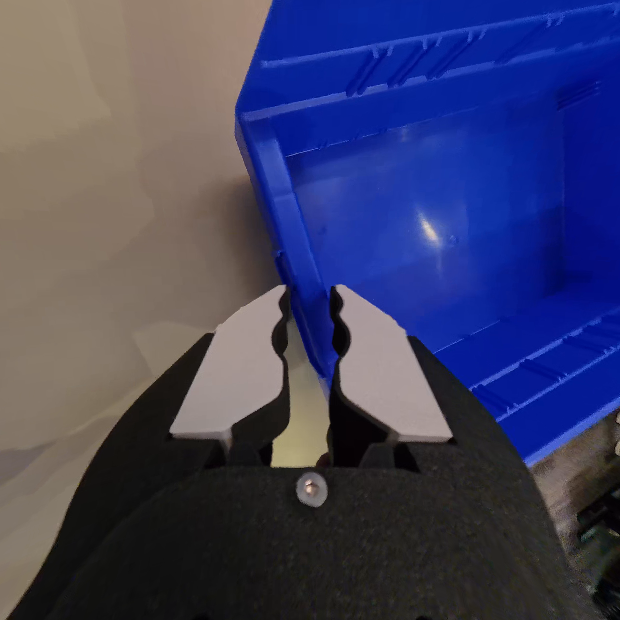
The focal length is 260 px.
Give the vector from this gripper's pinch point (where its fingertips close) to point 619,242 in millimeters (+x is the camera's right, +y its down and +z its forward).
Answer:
(267, -48, 81)

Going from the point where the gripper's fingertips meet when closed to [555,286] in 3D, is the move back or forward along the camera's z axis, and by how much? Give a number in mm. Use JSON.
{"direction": "forward", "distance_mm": 125}

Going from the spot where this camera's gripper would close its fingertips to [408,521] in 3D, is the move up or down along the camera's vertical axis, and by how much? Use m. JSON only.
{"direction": "down", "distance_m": 0.047}

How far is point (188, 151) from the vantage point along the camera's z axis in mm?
153

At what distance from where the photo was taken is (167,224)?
6.20 inches

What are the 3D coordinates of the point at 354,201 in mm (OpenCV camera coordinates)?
(32, -79, 188)

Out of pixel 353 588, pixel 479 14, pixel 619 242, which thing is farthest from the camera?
pixel 619 242

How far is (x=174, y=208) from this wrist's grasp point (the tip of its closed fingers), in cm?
9.8

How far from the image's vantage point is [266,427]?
7.0cm

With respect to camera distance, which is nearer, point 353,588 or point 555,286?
point 353,588

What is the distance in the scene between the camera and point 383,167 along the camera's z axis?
189 mm

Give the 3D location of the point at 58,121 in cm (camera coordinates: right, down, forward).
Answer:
(-12.9, -9.7, 13.4)

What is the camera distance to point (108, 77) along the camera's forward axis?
136 millimetres

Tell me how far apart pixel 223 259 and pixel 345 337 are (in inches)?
4.39

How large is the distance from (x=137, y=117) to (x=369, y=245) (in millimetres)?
162

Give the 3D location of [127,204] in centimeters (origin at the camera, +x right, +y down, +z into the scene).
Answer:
(-10.5, -6.1, 14.9)

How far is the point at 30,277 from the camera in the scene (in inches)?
5.61

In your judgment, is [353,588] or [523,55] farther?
[523,55]

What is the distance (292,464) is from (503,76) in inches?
12.26

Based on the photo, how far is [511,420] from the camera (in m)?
0.164

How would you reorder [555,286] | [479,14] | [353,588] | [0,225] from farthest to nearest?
[555,286] > [0,225] > [479,14] > [353,588]

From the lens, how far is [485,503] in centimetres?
5.1

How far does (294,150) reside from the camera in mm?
161

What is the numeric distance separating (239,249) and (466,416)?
15.3 centimetres

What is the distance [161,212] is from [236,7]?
12.2cm

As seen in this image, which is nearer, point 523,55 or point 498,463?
point 498,463

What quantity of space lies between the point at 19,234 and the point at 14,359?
70 millimetres
